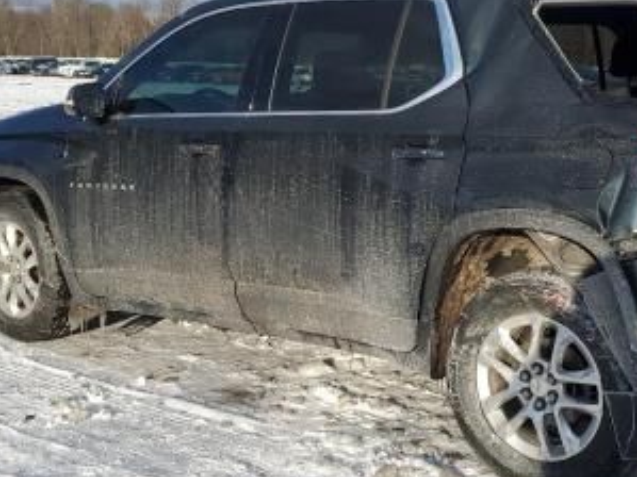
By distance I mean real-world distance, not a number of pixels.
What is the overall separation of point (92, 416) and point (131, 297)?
0.75m

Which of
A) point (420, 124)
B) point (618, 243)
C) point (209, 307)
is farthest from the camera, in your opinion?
point (209, 307)

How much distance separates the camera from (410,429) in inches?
171

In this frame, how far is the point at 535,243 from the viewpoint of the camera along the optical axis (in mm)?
3674

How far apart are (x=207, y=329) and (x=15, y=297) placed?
3.42 ft

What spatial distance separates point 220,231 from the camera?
4.71 m

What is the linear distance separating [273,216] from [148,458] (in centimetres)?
113

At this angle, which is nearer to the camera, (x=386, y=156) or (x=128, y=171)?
(x=386, y=156)

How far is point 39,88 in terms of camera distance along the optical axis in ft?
129

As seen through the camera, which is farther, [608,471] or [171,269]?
[171,269]

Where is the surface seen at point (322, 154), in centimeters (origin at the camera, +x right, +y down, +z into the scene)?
(2, -35, 427)

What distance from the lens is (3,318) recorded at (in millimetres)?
5932

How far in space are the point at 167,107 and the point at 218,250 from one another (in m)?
0.81

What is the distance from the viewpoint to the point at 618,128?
11.0 feet

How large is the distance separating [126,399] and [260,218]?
1.10 meters

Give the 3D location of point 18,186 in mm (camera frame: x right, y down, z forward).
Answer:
(-1626, -284, 5883)

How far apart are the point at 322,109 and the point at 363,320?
0.91 metres

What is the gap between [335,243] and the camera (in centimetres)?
423

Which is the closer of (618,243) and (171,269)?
(618,243)

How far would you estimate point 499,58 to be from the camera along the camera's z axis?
3.79 m

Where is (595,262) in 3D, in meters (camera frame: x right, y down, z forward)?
(0.96, 0.08, 3.44)

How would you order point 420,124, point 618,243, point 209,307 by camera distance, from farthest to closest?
1. point 209,307
2. point 420,124
3. point 618,243

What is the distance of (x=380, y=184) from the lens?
160 inches
